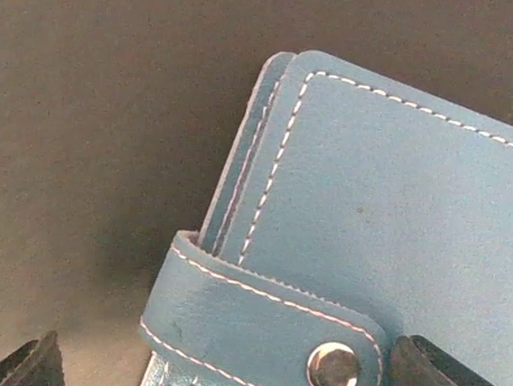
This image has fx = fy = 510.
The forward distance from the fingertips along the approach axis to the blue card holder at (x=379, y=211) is 1.2 centimeters.
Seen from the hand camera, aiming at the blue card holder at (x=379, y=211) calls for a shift up.
